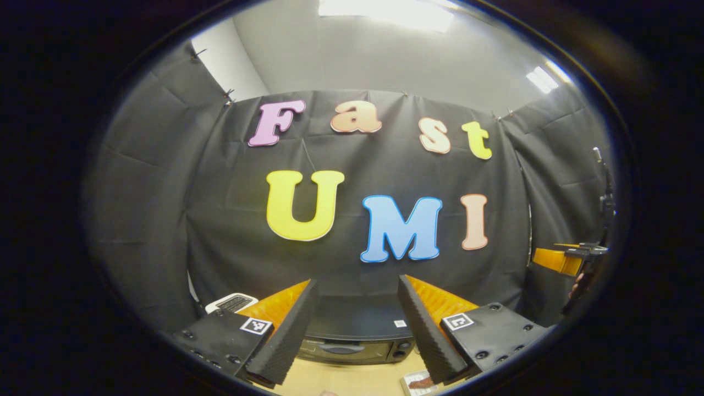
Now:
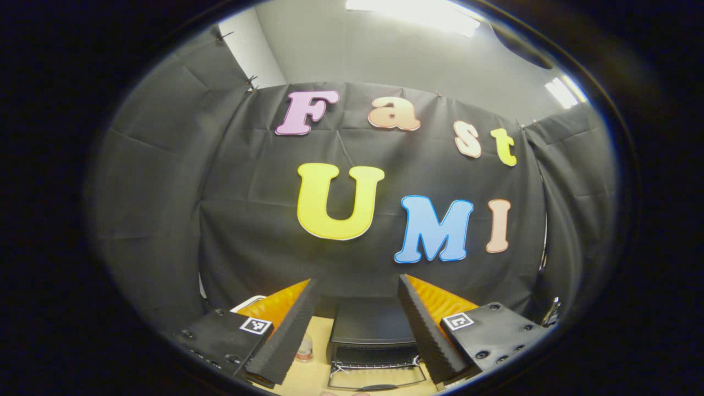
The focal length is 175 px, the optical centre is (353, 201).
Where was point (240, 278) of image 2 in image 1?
[224, 279]
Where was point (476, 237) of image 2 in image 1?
[449, 234]
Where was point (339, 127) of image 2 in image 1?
[304, 135]
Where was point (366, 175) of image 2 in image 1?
[327, 179]
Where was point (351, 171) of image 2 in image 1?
[312, 176]
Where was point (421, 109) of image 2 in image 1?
[384, 110]
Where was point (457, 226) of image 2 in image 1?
[425, 224]
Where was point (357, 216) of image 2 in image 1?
[319, 218]
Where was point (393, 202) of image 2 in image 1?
[356, 203]
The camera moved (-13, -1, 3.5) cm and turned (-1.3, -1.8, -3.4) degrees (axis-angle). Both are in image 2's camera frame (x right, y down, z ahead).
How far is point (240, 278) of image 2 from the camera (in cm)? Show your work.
Match in image 1: (224, 279)
Lens distortion: too large to triangulate
Estimated depth ≈ 62.7 cm
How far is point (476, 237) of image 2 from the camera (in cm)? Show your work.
Match in image 1: (449, 234)
Lens distortion: too large to triangulate
Estimated depth ≈ 67.5 cm
